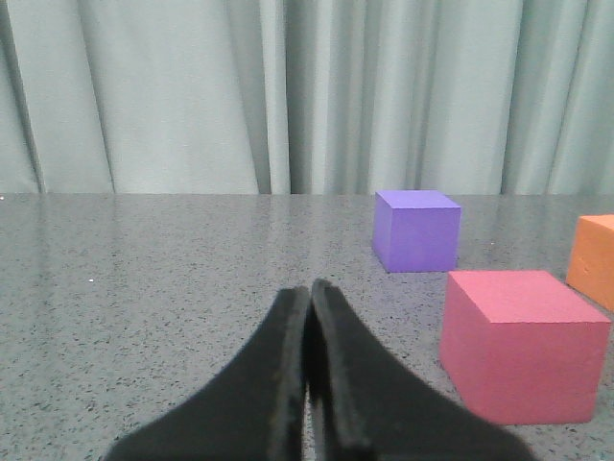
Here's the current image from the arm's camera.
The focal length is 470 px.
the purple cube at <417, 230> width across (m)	0.079
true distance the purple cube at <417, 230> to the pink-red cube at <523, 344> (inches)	7.3
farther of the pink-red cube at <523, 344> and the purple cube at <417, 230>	purple cube
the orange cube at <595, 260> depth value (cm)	37.0
